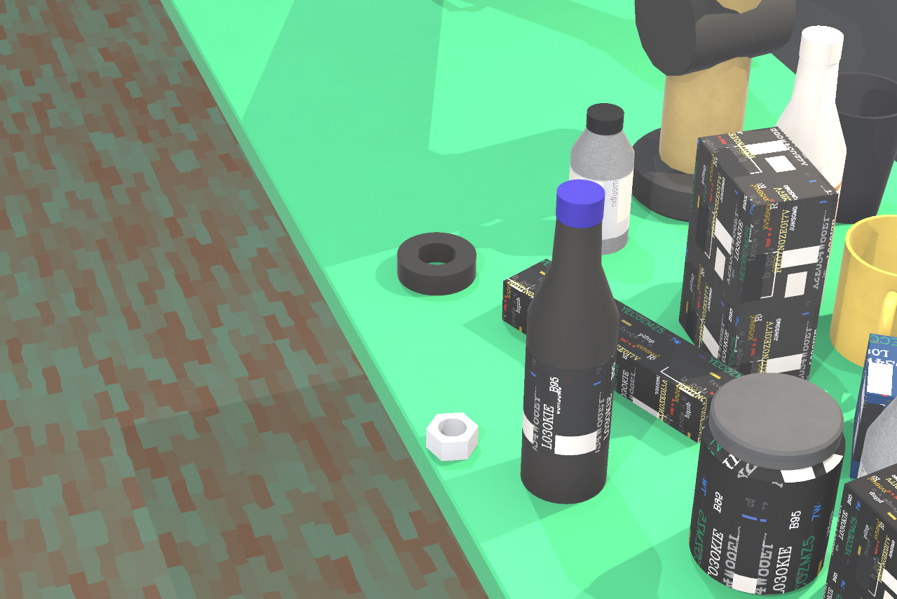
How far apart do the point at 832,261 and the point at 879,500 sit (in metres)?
0.516

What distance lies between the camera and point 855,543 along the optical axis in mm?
950

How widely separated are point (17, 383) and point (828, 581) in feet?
6.100

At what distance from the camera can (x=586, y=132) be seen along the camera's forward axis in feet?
4.538

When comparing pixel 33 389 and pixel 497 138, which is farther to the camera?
pixel 33 389

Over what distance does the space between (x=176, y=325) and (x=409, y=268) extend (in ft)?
4.716

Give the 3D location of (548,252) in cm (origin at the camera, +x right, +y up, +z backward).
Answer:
(8.3, 3.9, -142.7)

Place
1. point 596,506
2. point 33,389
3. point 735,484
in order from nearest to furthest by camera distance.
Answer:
point 735,484 < point 596,506 < point 33,389

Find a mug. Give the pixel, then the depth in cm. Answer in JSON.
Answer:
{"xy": [866, 287], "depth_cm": 126.6}

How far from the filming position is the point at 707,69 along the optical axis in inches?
55.41

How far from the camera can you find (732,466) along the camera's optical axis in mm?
1050

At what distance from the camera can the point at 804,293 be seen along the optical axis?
4.051 feet

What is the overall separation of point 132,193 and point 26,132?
319 mm

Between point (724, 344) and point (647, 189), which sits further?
point (647, 189)

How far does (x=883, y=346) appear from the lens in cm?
119.5

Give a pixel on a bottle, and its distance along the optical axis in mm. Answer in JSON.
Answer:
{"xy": [570, 358], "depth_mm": 1101}

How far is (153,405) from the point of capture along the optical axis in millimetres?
2582

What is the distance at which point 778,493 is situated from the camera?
1045 millimetres

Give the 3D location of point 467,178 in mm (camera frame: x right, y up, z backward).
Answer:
(16, 107, -1524)
